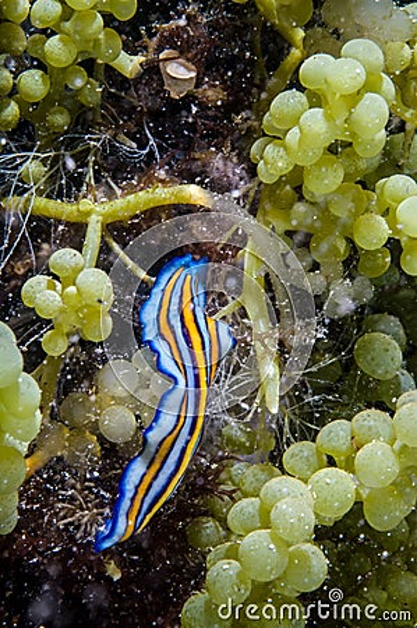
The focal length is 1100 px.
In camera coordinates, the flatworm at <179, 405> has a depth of 8 centimetres.
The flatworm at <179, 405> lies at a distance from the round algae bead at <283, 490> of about 1 centimetre.
